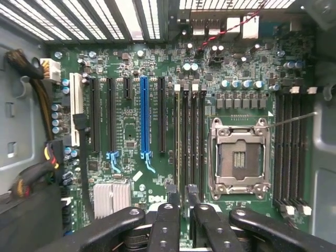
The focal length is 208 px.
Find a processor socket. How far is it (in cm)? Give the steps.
Location: (239, 157)
Edge pixels: (239, 126), (239, 193)
Span in pixels = 193 - 126 = 67 px
Real span ≈ 8.3 cm
Distance from the camera = focal length * real span / span in pixels = 208 * 8.3 / 67 = 25.8 cm
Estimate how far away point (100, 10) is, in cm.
17.3
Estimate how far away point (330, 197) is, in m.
0.23
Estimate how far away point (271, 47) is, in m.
0.25
